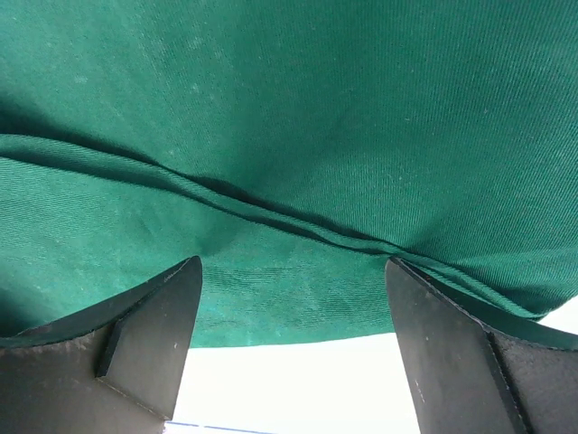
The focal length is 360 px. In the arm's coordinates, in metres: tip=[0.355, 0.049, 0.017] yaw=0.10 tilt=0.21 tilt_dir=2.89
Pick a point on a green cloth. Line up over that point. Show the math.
Green cloth: at (293, 144)
Going straight down, the gripper lands at: (293, 262)
Offset right in the picture: about 0.000 m
Offset up in the picture: about 0.055 m
Picture right, in the arm's axes = (cos(yaw), sin(yaw)) = (cos(0.10), sin(0.10)) = (0.995, 0.100)
Picture up, in the arm's axes = (-sin(yaw), cos(yaw)) = (-0.100, 0.995)
Move = offset right * picture right + offset up * picture up = 0.000 * (0.995, 0.100) + 0.055 * (-0.100, 0.995) = (-0.006, 0.055) m
Target = tip + move = (0.355, 0.049) + (-0.006, 0.055) = (0.349, 0.104) m
Distance to move = sqrt((-0.006)^2 + 0.055^2) = 0.055 m
Lined up already (within 0.02 m)? 0.055 >= 0.02, so no
